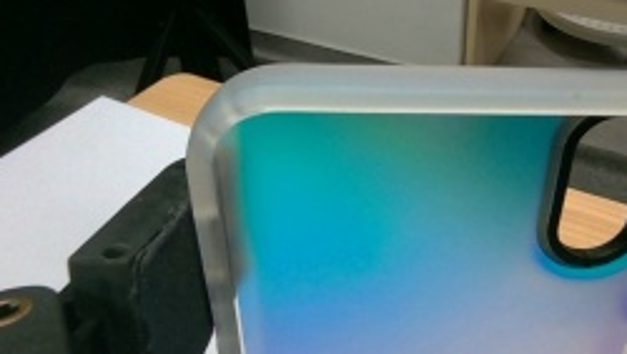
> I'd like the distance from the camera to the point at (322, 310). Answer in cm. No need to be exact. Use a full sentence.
The camera is separated from the point at (322, 310) by 8 cm.
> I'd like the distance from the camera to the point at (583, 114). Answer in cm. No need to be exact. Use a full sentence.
The camera is separated from the point at (583, 114) by 6 cm.
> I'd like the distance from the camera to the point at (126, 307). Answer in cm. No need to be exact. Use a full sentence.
The camera is separated from the point at (126, 307) by 7 cm.
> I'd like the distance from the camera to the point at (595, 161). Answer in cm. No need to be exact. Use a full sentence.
The camera is separated from the point at (595, 161) by 135 cm.
